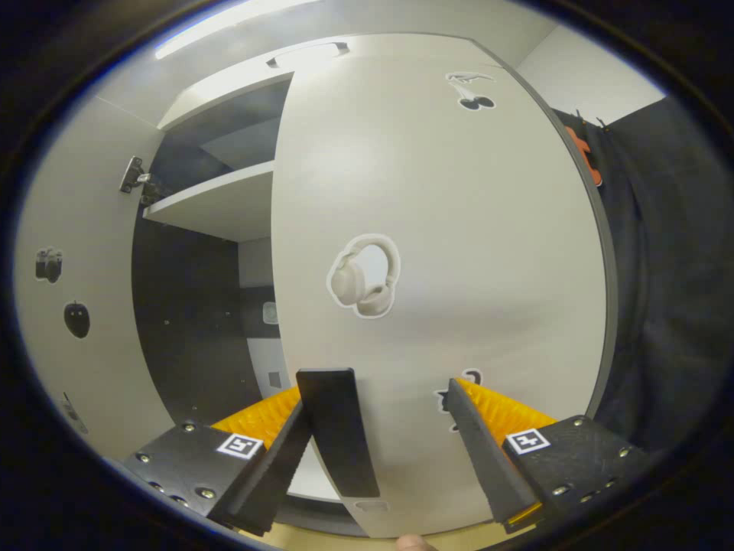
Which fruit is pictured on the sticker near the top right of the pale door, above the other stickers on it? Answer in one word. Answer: Cherries
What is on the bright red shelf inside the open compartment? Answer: The shelf is white, not red, and looks empty.
Using depth, how far is the point at (246,399) from the spot located at (338,429)? In centimeters, please. Answer: 43
Given 7.2cm, is the spot located at (338,429) nearer the camera than that? Answer: No
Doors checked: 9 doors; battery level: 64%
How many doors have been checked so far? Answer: 9 doors have been checked so far.
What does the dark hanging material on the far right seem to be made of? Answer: It seems to be made of fabric.
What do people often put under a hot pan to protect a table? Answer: A trivet or heatproof mat
